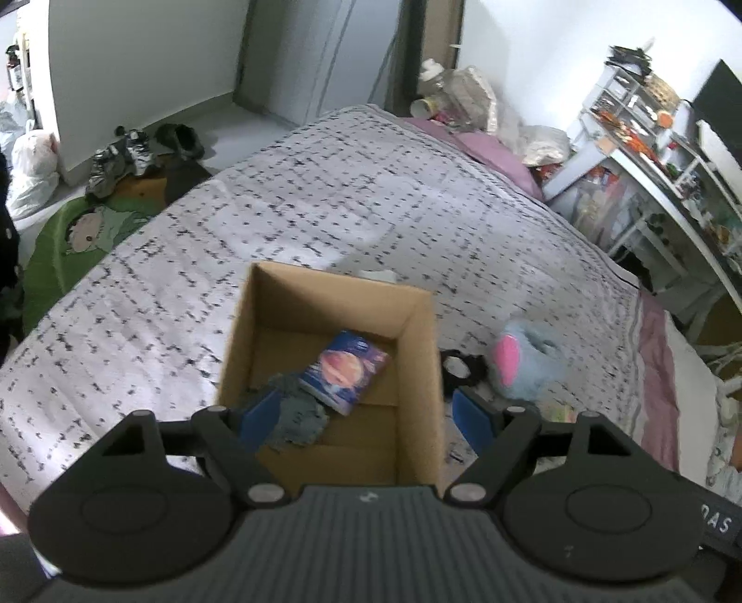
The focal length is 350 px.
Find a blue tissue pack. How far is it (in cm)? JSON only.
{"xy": [343, 369], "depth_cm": 29.8}
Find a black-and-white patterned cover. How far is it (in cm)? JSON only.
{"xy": [356, 191], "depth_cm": 49.4}
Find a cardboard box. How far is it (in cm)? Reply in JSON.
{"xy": [292, 311], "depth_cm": 30.8}
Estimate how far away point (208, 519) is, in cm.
4.8
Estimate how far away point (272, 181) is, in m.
0.447
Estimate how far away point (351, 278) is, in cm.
27.6
